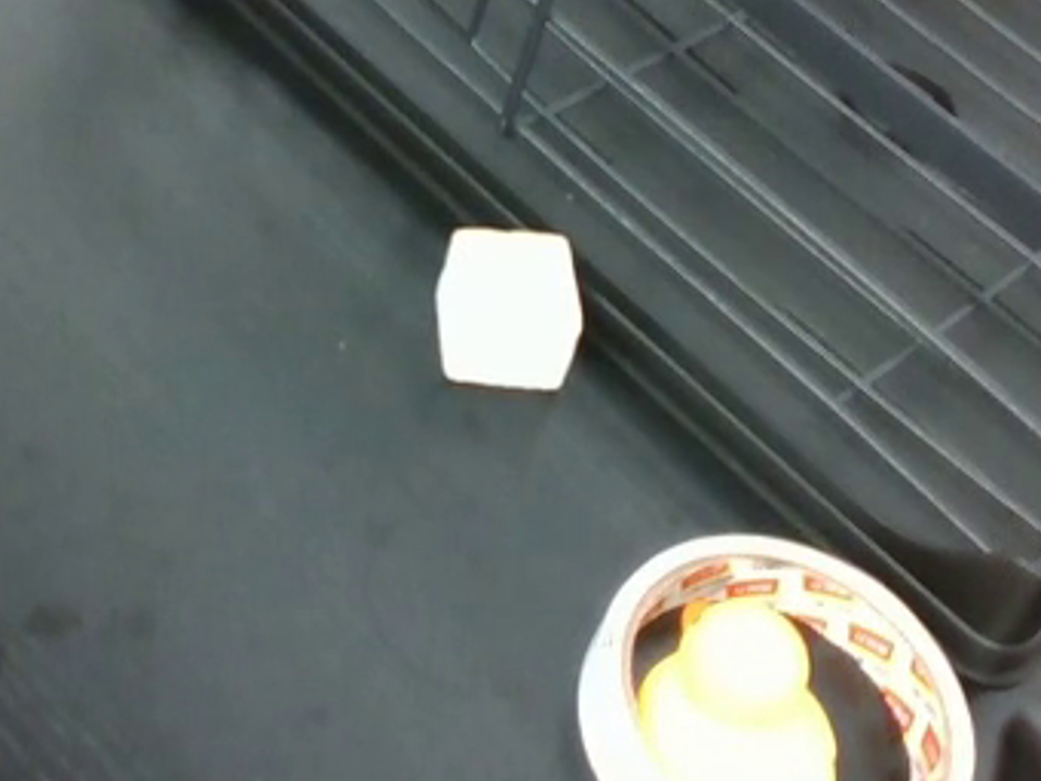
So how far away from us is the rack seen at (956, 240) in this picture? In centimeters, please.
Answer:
approx. 60.5 cm
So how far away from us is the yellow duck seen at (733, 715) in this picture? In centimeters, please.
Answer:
approx. 44.5 cm
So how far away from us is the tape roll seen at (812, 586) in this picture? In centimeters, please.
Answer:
approx. 49.5 cm
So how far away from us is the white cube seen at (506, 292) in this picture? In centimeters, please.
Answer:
approx. 51.9 cm
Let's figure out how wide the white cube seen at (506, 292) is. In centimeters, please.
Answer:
approx. 4.0 cm
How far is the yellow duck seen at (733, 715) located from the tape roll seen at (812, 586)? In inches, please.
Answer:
approx. 2.5 in
